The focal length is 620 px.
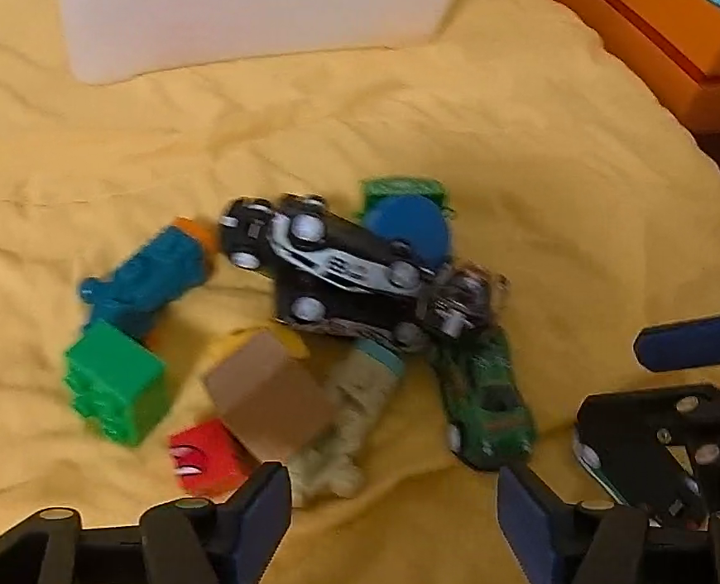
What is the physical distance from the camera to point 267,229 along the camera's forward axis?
9.44 inches

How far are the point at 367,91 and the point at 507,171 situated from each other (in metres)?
0.094

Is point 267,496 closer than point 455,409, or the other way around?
point 267,496

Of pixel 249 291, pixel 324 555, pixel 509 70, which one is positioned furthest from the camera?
pixel 509 70

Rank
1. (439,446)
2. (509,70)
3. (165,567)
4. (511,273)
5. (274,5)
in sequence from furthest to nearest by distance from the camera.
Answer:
(509,70) > (274,5) > (511,273) > (439,446) > (165,567)

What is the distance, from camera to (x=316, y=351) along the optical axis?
231mm

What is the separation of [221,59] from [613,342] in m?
0.271

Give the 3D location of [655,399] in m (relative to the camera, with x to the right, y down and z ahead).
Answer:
(0.095, 0.034, 0.180)

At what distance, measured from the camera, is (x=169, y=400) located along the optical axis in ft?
0.715

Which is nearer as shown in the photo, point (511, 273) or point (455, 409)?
point (455, 409)

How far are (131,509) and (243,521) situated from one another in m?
0.112

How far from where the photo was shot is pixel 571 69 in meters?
0.396

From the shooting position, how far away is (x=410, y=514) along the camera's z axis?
0.666 feet

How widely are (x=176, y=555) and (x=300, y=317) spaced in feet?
0.477

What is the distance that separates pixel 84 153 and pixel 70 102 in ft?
0.180

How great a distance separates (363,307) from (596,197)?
0.166 metres

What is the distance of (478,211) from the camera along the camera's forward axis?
0.980ft

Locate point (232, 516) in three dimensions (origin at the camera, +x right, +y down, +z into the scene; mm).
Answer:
(-22, 38, 100)

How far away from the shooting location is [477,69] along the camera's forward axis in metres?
0.380

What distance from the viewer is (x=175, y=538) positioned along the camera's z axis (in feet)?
0.284

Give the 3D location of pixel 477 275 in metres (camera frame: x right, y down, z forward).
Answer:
(0.046, -0.007, 0.237)

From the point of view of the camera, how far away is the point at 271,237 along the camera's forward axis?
0.755ft

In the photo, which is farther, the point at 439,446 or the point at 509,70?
the point at 509,70
